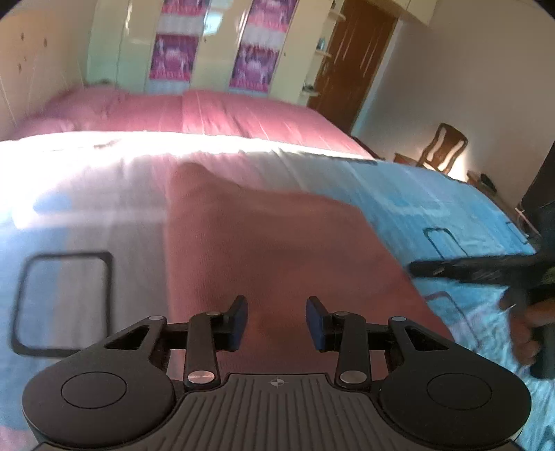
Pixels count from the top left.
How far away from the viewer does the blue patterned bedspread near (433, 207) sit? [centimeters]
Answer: about 54.4 centimetres
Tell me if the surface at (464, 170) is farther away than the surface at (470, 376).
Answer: yes
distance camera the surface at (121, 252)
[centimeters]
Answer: about 23.3 centimetres
